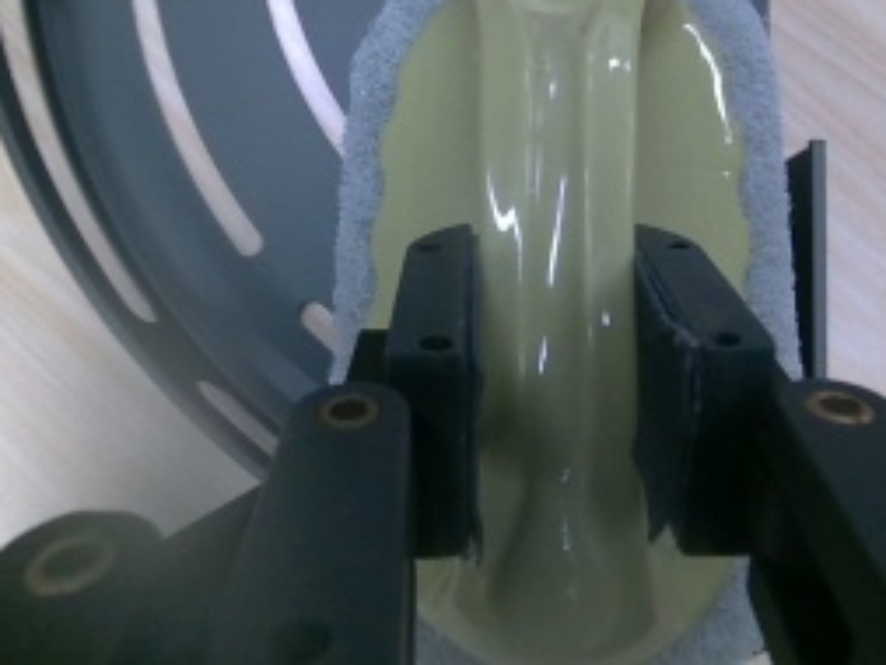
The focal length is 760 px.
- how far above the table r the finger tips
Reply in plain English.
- The fingertips are 10.6 cm off the table.
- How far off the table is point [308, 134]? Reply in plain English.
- Point [308, 134] is 0.0 cm above the table.
